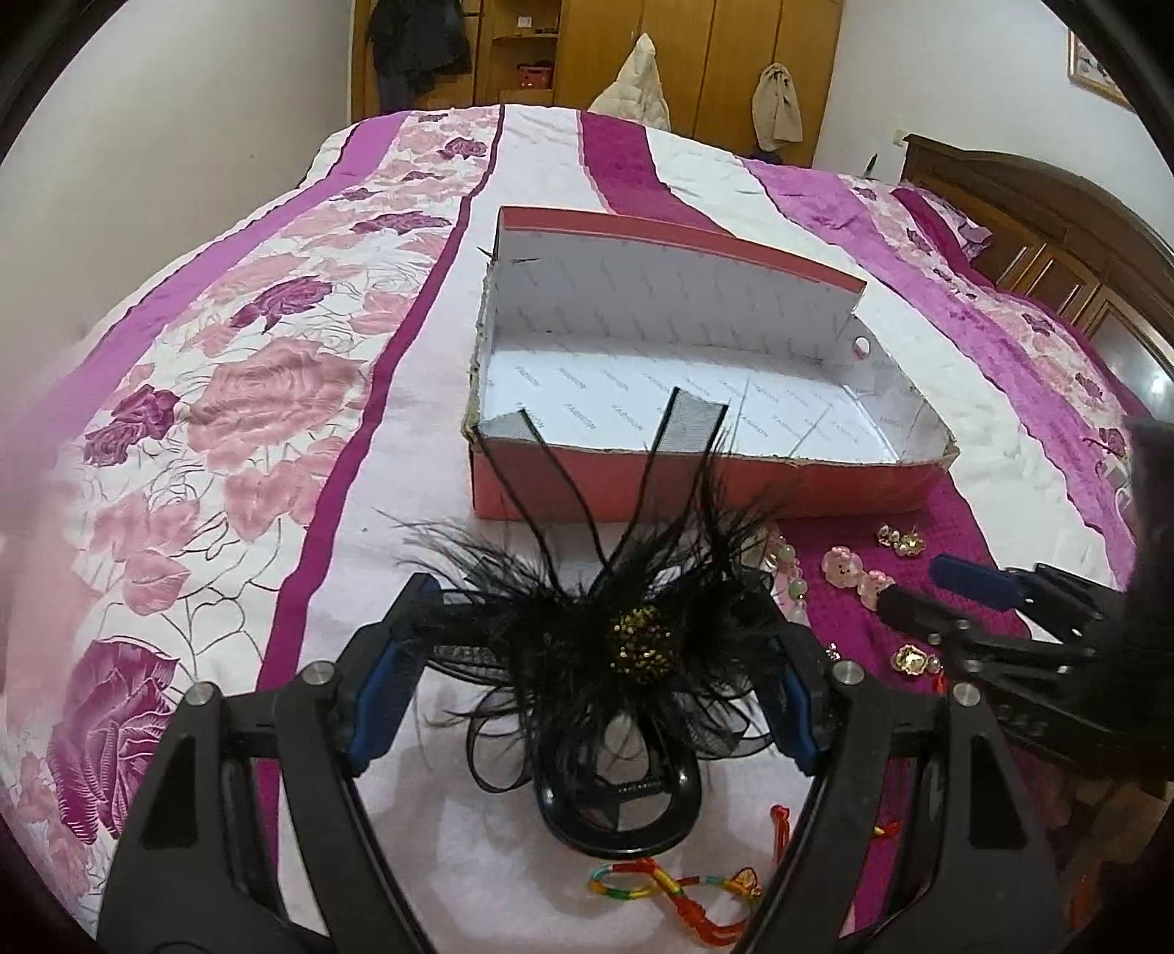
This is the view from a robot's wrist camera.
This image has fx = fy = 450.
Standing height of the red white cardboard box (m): 0.076
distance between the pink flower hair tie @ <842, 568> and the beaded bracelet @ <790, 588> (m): 0.030
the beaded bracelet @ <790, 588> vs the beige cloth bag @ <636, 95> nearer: beaded bracelet
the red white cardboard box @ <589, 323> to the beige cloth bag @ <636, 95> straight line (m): 2.346
